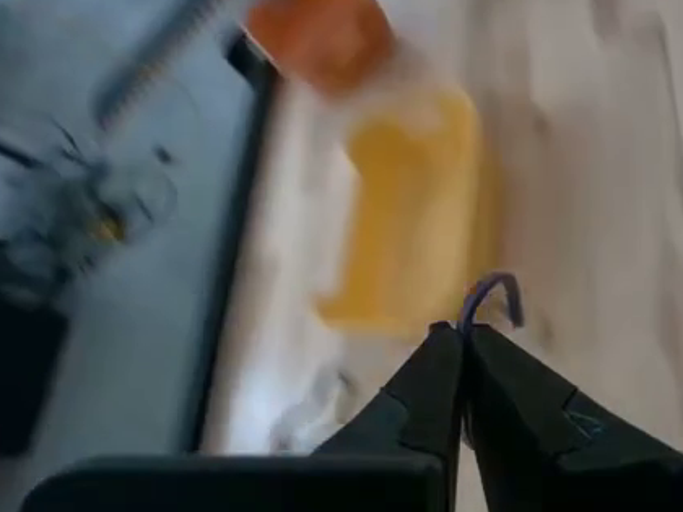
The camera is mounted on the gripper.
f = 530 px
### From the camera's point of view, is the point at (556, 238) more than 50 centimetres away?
No.

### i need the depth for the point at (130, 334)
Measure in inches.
I'd estimate 87.9 inches.

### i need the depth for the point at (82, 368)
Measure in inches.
Around 93.2 inches.

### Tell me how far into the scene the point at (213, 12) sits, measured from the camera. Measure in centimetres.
About 287.4 centimetres.

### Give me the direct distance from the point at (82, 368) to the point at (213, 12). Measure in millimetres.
Around 1872 millimetres.

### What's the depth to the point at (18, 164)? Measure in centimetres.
Approximately 340.9 centimetres.

